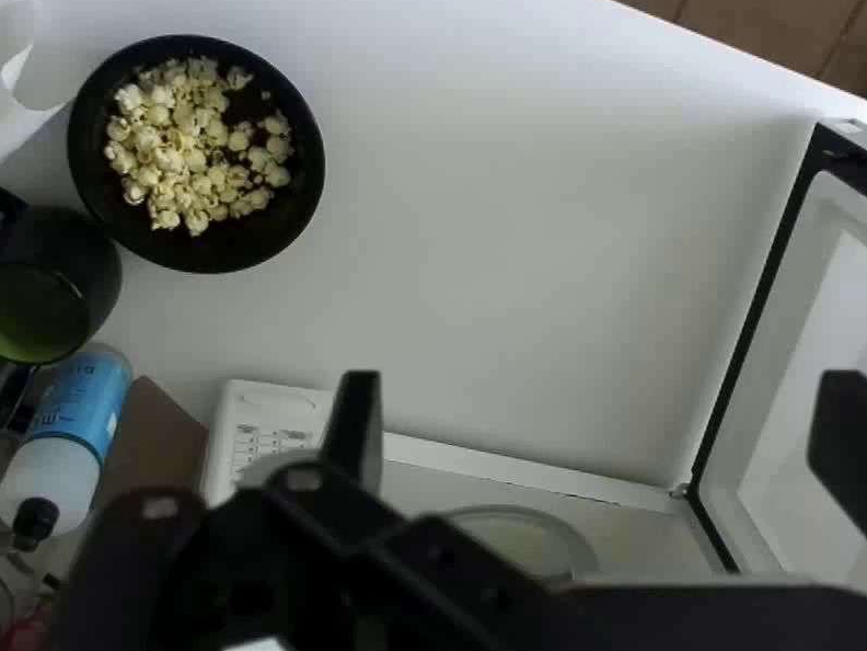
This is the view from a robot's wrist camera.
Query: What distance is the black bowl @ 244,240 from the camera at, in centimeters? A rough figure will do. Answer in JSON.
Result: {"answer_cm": 65}
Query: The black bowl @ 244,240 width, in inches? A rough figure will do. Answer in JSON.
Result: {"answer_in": 7}
